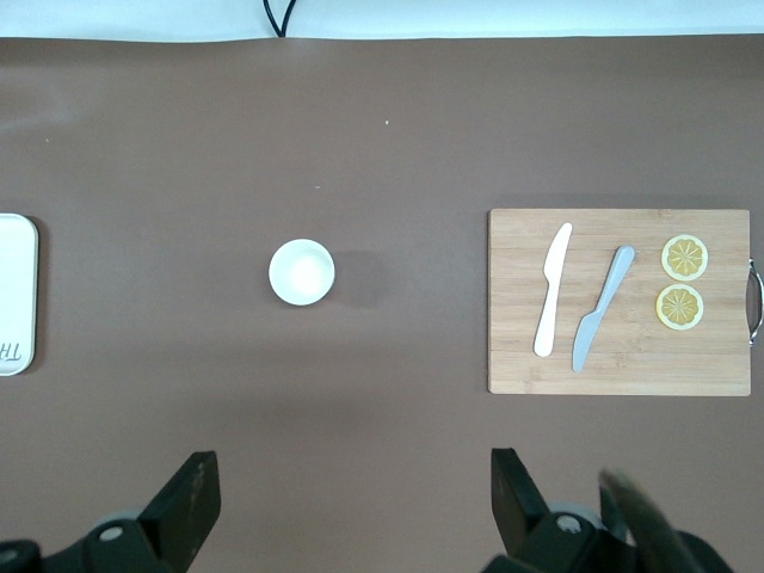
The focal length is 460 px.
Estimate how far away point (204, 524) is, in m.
0.137
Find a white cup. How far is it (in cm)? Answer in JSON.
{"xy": [301, 271], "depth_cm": 56.6}
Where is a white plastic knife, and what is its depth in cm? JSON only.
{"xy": [555, 257], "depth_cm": 58.4}
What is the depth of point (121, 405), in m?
0.620
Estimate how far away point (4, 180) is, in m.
0.632
